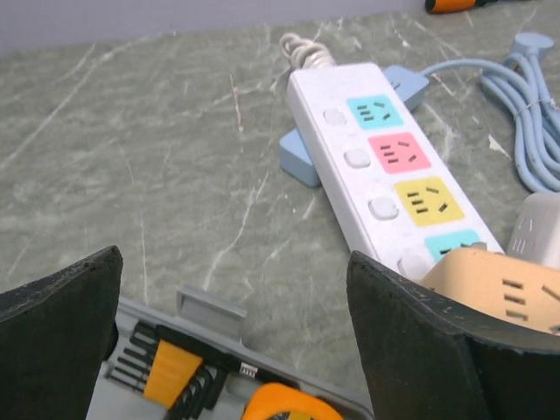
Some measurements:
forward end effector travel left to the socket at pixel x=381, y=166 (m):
0.102
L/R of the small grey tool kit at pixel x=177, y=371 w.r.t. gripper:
left
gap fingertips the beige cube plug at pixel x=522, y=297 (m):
0.108
